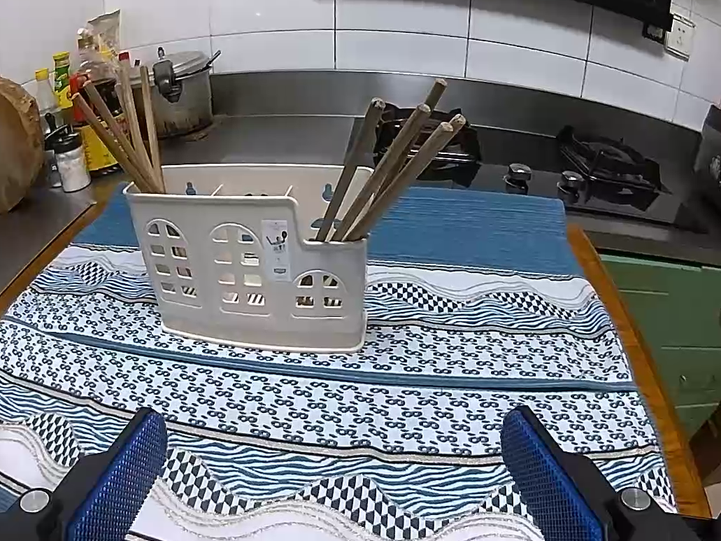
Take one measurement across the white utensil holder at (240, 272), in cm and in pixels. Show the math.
Actual size: about 15.4 cm
Edge pixels: (244, 345), (246, 164)
Size in pixels = sqrt((246 - 244)^2 + (345 - 164)^2) = 181 px
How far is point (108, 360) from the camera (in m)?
0.357
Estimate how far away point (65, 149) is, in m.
0.675
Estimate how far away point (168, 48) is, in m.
0.970
